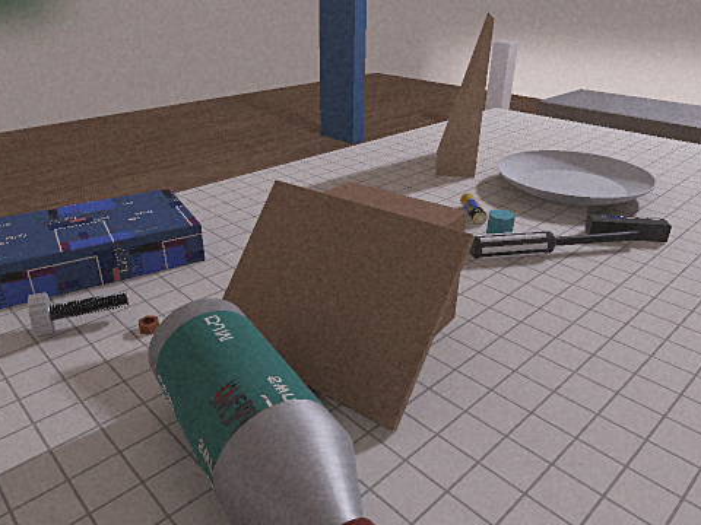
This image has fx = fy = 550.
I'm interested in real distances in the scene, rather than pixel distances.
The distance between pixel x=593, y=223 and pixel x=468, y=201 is 117 millimeters.
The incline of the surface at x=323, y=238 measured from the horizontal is 50 degrees.
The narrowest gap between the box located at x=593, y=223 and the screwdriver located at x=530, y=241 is 7 millimeters.
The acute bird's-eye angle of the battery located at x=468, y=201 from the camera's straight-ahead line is 4 degrees.
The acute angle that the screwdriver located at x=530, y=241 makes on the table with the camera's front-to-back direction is 79 degrees.
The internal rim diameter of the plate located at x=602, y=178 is 161 millimeters.
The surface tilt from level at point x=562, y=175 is 1 degree.
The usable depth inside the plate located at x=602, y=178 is 17 millimeters.
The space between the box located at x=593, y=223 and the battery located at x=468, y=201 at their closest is 91 millimeters.
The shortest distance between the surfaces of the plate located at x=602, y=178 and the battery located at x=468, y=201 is 49 millimeters.
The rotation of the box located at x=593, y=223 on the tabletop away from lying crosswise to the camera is 8 degrees.
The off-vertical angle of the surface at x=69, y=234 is 90 degrees.
